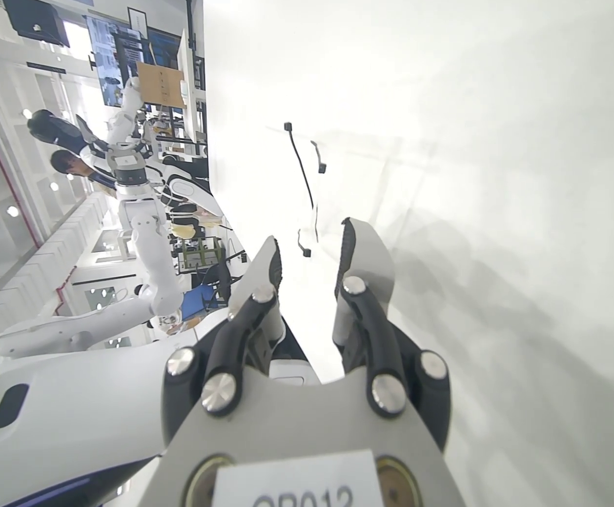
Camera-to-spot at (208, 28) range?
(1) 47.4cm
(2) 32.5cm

1

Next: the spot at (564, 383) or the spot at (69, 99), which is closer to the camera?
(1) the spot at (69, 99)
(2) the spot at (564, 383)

2

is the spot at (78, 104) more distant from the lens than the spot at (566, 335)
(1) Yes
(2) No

1

